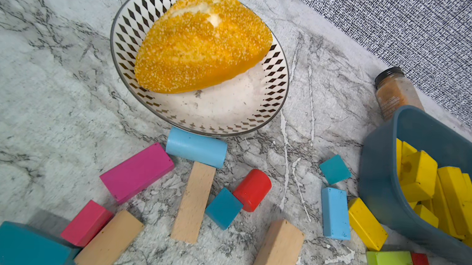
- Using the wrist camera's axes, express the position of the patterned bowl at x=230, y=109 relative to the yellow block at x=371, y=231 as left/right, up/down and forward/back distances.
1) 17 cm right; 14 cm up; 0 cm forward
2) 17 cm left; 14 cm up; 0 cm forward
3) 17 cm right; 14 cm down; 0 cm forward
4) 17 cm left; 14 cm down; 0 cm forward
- 2
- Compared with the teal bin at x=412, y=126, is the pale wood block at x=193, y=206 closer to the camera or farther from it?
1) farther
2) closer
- 2
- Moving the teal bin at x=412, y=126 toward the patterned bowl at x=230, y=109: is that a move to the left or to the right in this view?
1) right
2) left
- 2
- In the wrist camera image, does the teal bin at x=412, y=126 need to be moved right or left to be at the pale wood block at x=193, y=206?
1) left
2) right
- 1
